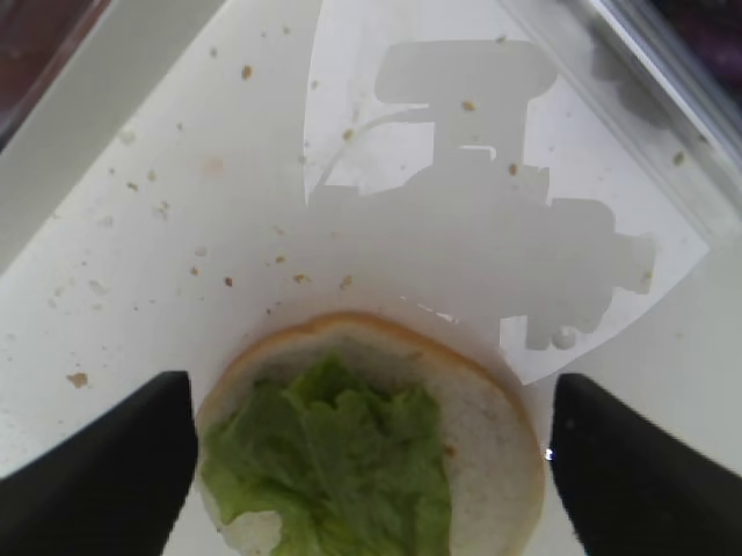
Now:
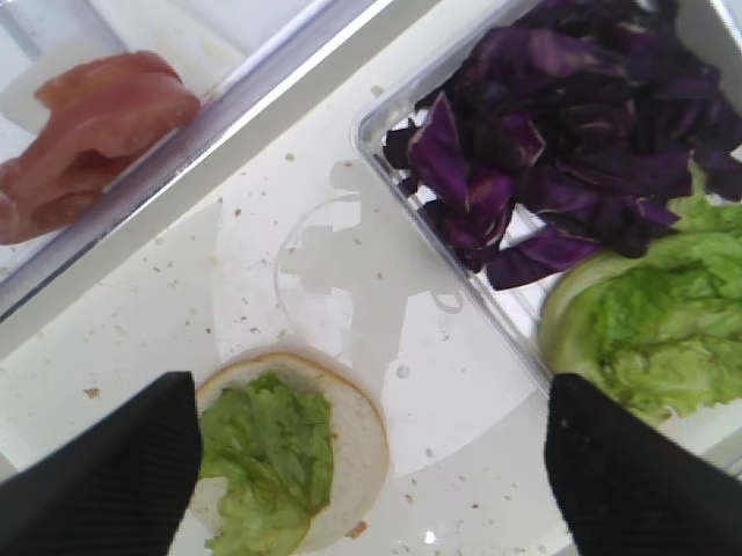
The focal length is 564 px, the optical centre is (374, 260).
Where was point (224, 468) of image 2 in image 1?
[272, 503]
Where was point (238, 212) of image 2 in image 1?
[247, 72]
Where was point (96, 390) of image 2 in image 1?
[83, 376]
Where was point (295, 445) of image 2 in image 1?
[381, 481]
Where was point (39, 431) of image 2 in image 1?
[22, 433]
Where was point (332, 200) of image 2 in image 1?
[415, 27]
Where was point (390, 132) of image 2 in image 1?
out of view
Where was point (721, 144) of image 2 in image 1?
out of view
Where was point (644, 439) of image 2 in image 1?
on the gripper
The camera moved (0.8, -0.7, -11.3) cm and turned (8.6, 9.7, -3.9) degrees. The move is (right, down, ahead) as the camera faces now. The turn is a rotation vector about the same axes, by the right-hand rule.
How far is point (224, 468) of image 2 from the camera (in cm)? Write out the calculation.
In image 1: (272, 503)
Lens distortion: small
With the camera's turn undone = (272, 503) rotated by (-8.6, -9.7, 3.9) degrees = (134, 615)
Shift in y = 615 − 468 = 147 px
Pixels from centre = 615 − 260 = 355 px
Depth = (focal length × move down − pixels from centre × move ahead) / shift = (564 × (-0.7) − 355 × (-11.3)) / 147 = (-394.8 − (-4011.5)) / 147 = 3616.7 / 147 = 24.6 cm
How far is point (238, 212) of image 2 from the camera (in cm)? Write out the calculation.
In image 1: (247, 72)
Lens distortion: small
With the camera's turn undone = (247, 72) rotated by (-8.6, -9.7, 3.9) degrees = (160, 144)
Shift in x = 160 − 238 = -78 px
Pixels from centre = 160 − 374 = -214 px
Depth = (focal length × move right − pixels from centre × move ahead) / shift = (564 × 0.8 − (-214) × (-11.3)) / (-78) = (451.2 − 2418.2) / (-78) = -1967 / (-78) = 25.2 cm
